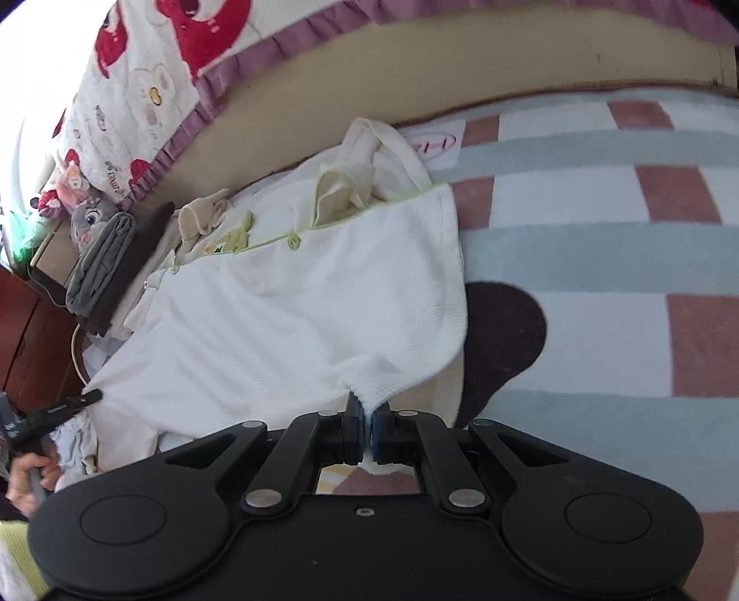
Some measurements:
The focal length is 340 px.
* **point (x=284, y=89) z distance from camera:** 43.5 cm
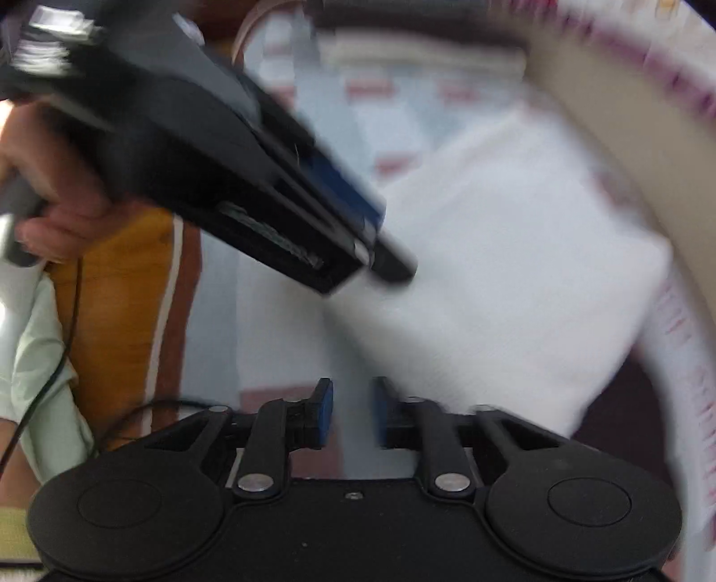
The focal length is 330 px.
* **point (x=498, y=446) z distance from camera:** 6.9 cm
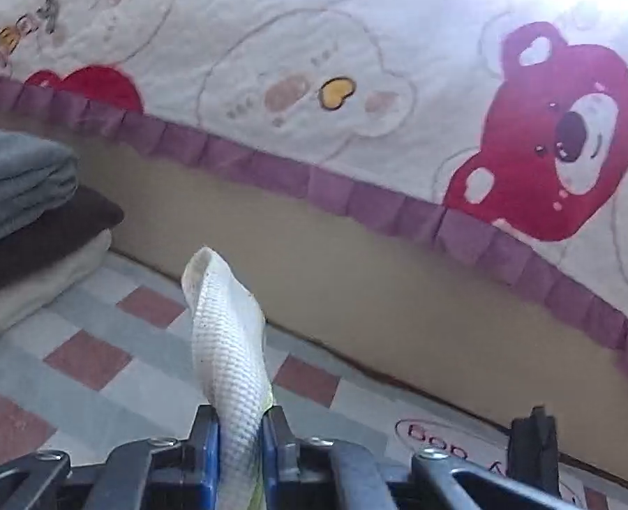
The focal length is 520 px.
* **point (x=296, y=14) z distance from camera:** 54.4 cm
